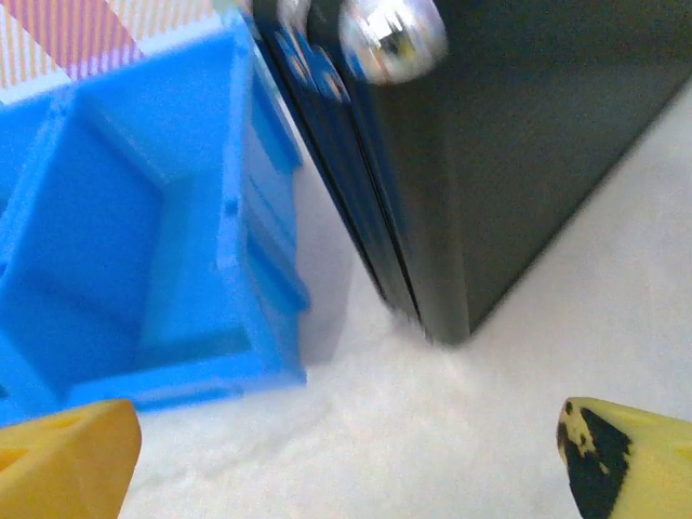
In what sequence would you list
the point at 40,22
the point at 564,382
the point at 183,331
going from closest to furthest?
the point at 564,382 < the point at 183,331 < the point at 40,22

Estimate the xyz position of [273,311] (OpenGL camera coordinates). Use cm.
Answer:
(-3.7, -2.8, -23.4)

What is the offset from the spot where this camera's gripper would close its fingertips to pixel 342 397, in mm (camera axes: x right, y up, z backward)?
(-1, -49, -168)

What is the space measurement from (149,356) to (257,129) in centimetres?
18.1

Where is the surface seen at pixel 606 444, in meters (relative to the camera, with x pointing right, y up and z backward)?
(0.049, -0.034, -0.077)

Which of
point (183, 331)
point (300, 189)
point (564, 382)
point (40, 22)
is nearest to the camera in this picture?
point (564, 382)

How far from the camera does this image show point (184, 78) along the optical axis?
323 mm

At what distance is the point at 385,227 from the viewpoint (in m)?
0.159

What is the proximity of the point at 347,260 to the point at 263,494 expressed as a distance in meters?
0.159

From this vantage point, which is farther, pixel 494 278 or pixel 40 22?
pixel 40 22

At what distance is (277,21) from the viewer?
99mm

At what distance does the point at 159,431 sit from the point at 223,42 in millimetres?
274

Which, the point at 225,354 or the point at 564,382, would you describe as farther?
the point at 225,354

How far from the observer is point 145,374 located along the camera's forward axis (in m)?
0.242

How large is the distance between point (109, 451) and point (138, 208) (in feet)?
1.026

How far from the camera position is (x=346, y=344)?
0.909 ft

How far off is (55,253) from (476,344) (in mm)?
267

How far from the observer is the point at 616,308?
24.3 cm

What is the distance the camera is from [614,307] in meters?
0.243

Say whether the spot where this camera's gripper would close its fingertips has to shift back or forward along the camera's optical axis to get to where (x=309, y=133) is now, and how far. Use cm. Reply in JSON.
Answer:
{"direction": "forward", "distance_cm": 4.9}

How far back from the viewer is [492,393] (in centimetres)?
23.9

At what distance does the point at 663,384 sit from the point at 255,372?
21.3 centimetres

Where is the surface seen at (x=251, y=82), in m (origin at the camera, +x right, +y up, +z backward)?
(-0.057, 0.114, -0.269)

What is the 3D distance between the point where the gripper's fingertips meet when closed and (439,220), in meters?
0.069

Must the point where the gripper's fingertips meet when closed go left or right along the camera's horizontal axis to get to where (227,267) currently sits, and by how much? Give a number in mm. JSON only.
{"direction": "left", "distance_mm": 53}

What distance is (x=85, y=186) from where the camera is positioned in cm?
30.5
